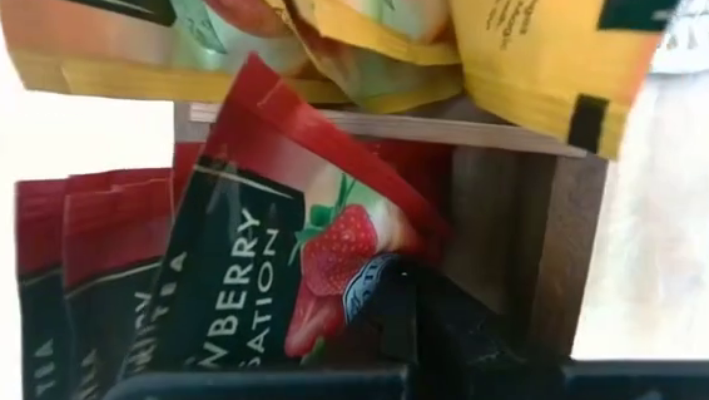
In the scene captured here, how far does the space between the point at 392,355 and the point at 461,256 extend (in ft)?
0.206

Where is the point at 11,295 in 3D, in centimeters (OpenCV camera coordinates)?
(-13.0, 3.6, 15.7)

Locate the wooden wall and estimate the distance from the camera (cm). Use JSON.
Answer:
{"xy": [529, 262], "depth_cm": 10.4}

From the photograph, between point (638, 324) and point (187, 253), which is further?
point (638, 324)

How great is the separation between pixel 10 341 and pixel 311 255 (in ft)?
0.511

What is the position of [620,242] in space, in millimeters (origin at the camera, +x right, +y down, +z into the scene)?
(73, 12, 108)

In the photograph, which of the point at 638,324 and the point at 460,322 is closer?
the point at 460,322

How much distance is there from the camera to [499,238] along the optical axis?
0.368 feet

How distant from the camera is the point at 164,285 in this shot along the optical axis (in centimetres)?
6.1

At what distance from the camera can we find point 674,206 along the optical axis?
0.341 ft

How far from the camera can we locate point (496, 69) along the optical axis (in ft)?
0.237

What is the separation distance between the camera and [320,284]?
0.079 meters

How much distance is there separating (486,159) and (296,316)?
0.066 m

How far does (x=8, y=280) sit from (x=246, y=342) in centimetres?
14.0

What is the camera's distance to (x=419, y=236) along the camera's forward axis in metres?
0.100

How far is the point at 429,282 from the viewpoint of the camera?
0.297 ft

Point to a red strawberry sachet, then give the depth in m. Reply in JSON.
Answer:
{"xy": [278, 237], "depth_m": 0.072}

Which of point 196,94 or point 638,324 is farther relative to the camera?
point 638,324

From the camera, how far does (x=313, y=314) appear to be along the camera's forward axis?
79 millimetres
